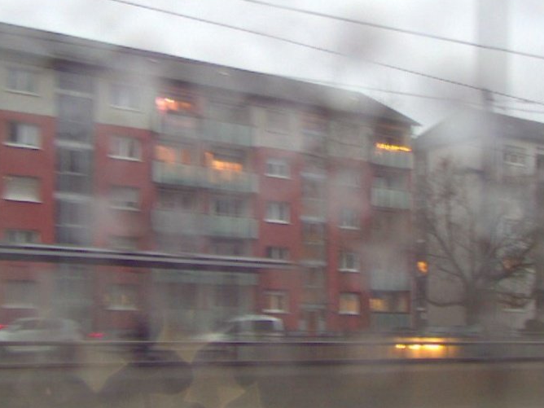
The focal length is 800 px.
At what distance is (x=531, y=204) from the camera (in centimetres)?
5157

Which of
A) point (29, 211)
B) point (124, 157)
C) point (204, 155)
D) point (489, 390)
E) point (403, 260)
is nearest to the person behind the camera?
point (489, 390)

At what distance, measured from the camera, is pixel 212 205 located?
1904 inches

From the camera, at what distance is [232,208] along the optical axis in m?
48.9

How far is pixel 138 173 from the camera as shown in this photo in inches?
1738

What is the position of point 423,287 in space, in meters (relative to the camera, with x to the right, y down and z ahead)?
(12.02, 6.52, 65.03)

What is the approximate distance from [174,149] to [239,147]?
167 inches

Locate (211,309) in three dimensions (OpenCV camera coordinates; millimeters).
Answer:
(-1540, 2515, 19757)

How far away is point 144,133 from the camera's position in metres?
44.7

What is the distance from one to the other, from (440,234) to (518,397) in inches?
2282

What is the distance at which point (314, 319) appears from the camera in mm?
50472

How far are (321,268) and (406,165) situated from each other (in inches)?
388

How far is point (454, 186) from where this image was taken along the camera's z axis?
63.3 metres

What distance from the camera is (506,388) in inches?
277

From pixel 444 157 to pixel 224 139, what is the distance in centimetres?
1784

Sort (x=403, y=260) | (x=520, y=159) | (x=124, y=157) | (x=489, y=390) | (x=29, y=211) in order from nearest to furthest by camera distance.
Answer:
(x=489, y=390) → (x=29, y=211) → (x=124, y=157) → (x=403, y=260) → (x=520, y=159)

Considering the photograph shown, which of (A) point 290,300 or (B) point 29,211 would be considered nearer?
(B) point 29,211

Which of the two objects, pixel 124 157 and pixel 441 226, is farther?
pixel 441 226

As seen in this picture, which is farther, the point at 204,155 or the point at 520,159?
the point at 520,159

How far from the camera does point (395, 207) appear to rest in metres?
55.9

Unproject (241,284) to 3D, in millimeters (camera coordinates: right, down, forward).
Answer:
(-783, 1910, 19705)

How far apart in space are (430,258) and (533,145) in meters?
11.3

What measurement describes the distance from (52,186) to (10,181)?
2165 mm
